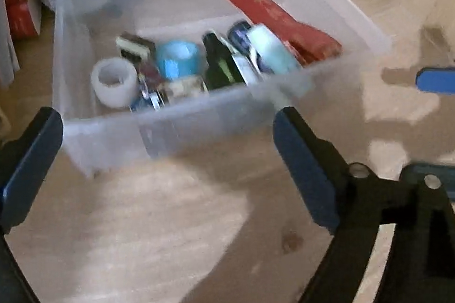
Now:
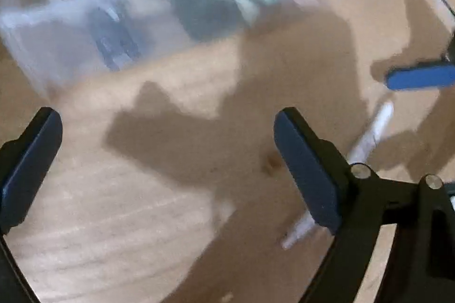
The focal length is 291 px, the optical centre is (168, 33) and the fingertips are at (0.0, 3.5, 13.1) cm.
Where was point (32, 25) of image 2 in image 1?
[87, 133]
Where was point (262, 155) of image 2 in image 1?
[284, 236]
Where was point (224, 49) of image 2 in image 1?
[257, 137]
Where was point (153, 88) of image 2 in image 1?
[191, 174]
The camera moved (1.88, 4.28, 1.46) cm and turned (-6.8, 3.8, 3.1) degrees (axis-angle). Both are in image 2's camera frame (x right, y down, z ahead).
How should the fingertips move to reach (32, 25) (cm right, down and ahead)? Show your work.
Match in image 1: (87, 133)
Lens distortion: too large to triangulate
Depth ≈ 13.4 cm
Right of the camera ≈ -6.8 cm
Down from the camera ≈ -0.4 cm
From the fingertips = (right, down, depth) − fingertips = (-6.8, -0.4, 13.4) − (0.0, 3.5, 13.1) = (-6.8, -3.9, 0.3) cm
Between the fingers? no
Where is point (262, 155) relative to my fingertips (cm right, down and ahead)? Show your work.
Match in image 1: (284, 236)
Lens distortion: too large to triangulate
Depth ≈ 15.9 cm
Right of the camera ≈ 5.7 cm
Down from the camera ≈ 7.4 cm
From the fingertips = (right, down, depth) − fingertips = (5.7, 7.4, 15.9) − (0.0, 3.5, 13.1) = (5.7, 3.9, 2.8) cm
Between the fingers? no
